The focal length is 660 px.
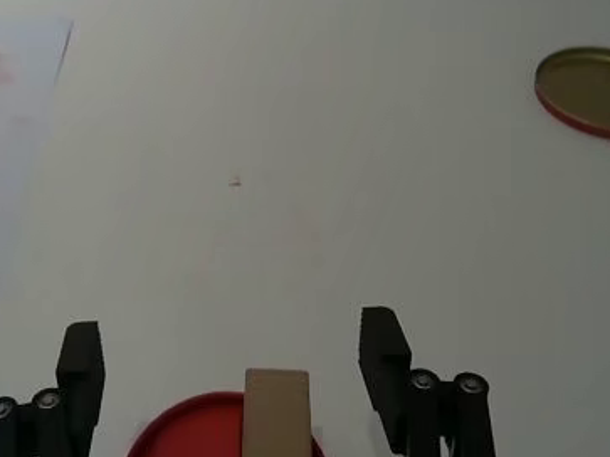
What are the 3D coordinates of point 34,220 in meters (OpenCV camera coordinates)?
(-0.118, -0.003, 0.278)

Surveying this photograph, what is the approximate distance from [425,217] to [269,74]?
0.111 meters

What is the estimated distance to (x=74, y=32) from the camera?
13.82 inches

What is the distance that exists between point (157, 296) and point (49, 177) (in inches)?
3.25

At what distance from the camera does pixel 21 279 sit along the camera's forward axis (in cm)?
26.1

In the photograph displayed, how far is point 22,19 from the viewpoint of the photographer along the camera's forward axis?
0.357 metres

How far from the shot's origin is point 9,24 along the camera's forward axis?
355 mm

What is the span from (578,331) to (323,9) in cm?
21.4

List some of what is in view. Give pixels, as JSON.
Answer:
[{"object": "stamp", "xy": [278, 420]}]

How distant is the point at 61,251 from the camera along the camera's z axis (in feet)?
0.888

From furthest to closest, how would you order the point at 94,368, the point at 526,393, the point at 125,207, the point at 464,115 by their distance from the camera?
the point at 464,115 > the point at 125,207 > the point at 526,393 > the point at 94,368

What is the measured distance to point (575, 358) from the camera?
25.5cm

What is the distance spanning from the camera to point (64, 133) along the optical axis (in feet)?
1.010

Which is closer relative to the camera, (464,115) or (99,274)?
(99,274)

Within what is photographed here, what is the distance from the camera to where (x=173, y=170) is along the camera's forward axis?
0.981ft

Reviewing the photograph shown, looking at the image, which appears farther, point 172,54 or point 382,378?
point 172,54

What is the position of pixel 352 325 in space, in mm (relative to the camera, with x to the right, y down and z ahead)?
(17, 36, 260)
